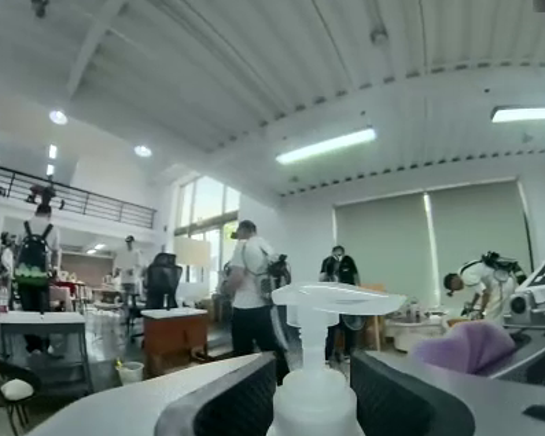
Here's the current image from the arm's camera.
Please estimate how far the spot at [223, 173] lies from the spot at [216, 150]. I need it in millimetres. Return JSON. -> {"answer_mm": 451}
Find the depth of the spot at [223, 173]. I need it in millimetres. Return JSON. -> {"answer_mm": 3361}
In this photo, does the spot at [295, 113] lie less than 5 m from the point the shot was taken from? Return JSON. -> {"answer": true}
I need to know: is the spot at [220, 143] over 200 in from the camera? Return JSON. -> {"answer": false}
